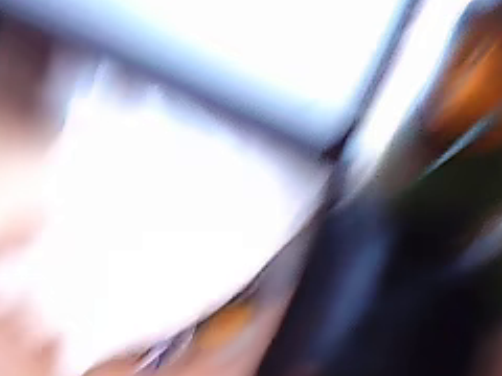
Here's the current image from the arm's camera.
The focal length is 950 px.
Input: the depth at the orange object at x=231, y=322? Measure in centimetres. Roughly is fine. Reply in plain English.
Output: Somewhere near 42 cm.
